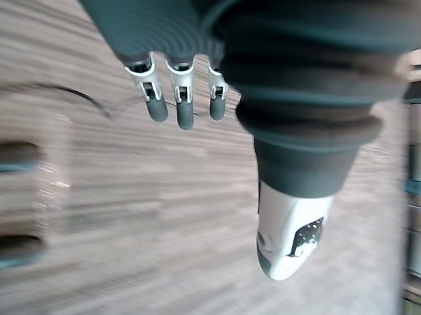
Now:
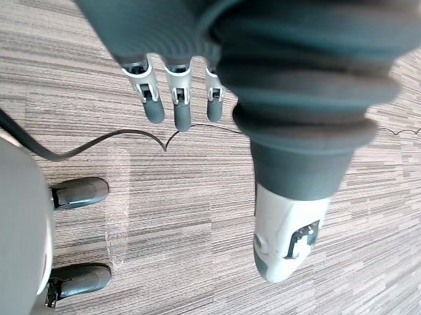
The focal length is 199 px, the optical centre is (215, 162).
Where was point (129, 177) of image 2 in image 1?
[67, 146]
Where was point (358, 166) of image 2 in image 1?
hidden
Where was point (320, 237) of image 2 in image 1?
hidden
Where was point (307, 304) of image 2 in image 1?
[247, 277]
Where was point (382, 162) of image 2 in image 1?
hidden
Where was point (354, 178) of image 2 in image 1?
hidden
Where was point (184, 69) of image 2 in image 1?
on the gripper
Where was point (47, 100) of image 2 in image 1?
out of view
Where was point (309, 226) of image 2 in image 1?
on the gripper
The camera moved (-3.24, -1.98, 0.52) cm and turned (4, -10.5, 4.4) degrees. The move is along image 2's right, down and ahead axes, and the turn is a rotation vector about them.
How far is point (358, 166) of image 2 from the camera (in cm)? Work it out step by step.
Match in image 1: hidden, so can't triangulate
Depth ≈ 110.1 cm
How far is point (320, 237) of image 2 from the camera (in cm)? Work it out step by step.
Match in image 1: hidden, so can't triangulate
Depth ≈ 91.1 cm
